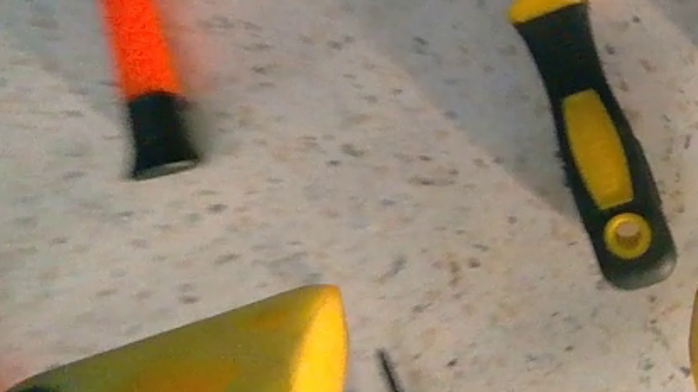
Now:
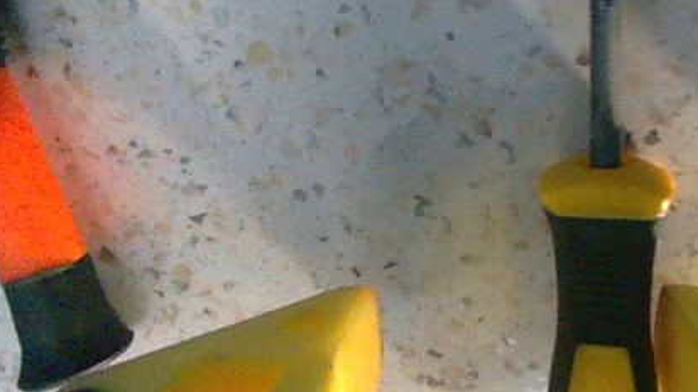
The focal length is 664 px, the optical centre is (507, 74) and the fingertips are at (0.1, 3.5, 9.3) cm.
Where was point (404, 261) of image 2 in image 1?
[408, 87]
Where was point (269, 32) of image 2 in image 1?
out of view
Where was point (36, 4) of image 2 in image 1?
out of view
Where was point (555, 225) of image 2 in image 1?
[520, 29]
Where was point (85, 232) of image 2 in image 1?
[178, 83]
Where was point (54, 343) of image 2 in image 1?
[152, 141]
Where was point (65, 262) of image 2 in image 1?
[166, 91]
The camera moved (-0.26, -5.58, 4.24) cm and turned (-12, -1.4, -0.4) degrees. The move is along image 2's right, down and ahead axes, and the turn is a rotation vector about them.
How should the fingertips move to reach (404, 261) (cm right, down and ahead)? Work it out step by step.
Match in image 1: (408, 87)
Lens distortion: small
Without the rotation = (408, 87) rotated by (12, 1.4, 0.4) degrees = (423, -54)
Shift in y = -54 − 261 = -315 px
Pixels from centre = -54 − 74 = -128 px
Depth = (focal length × move down − pixels from centre × move ahead) / shift = (664 × (-5.58) − (-128) × 4.24) / (-315) = (-3705.12 − (-542.72)) / (-315) = -3162.4 / (-315) = 10.0 cm
Right of the camera = (x − centre x) × depth / focal length = (404 − 507) × 10.0 / 664 = -1.6 cm
Down from the camera = (y − centre y) × depth / focal length = (261 − 74) × 10.0 / 664 = 2.8 cm
Offset = (right, down, depth) − fingertips = (-1.6, 2.8, 10.0) − (0.1, 3.5, 9.3) = (-1.7, -0.7, 0.7) cm
If I closed now, would that point be between the fingertips? maybe
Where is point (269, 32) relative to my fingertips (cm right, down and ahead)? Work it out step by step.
Match in image 1: out of view, so can't triangulate
Estimated depth ≈ 9.7 cm
Right of the camera = (x − centre x) × depth / focal length = (269 − 507) × 9.7 / 664 = -3.5 cm
Down from the camera = (y − centre y) × depth / focal length = (32 − 74) × 9.7 / 664 = -0.6 cm
Offset = (right, down, depth) − fingertips = (-3.5, -0.6, 9.7) − (0.1, 3.5, 9.3) = (-3.6, -4.1, 0.4) cm
If I closed now, would that point be between the fingertips? no
